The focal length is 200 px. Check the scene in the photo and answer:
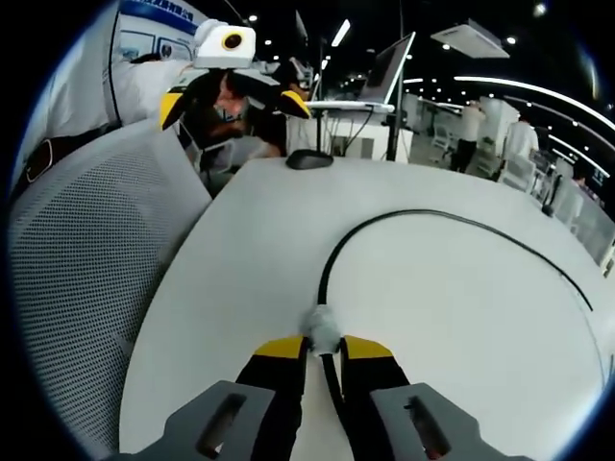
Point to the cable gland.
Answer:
(322, 327)

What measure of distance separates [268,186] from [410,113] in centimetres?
544.3

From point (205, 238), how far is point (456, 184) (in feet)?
1.748

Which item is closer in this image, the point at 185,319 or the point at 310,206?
the point at 185,319

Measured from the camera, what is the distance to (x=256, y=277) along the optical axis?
0.167 m

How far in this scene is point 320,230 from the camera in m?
0.225

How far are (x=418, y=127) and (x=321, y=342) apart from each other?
18.316ft

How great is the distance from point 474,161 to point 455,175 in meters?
3.076

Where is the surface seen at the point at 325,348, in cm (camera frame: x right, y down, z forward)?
(0.6, 6.0, 10.2)

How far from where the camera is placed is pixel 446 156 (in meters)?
3.160

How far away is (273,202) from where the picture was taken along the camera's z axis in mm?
278

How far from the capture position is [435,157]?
3375mm

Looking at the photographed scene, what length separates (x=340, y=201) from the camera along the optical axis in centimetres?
28.5

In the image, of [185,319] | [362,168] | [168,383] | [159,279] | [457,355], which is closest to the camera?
[168,383]

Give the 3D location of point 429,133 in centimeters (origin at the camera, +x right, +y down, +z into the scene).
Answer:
(282.9, -264.3, 400.5)

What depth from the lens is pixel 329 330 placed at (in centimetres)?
10.9

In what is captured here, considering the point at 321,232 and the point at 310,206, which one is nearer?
the point at 321,232

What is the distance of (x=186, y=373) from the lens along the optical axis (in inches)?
3.63
